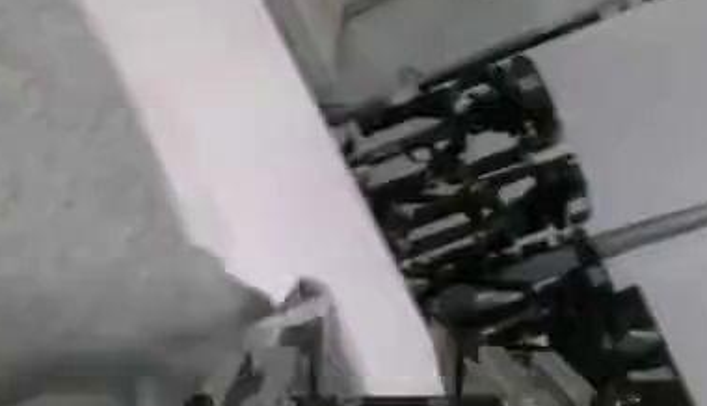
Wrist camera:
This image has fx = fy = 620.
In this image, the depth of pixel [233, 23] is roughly 0.47 m.
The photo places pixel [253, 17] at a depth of 0.52 m.
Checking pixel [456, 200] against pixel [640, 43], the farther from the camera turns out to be pixel [640, 43].
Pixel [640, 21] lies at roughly 1.56 m from the camera.
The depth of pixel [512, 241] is 1.34 m.
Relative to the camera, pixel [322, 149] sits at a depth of 0.58 m.
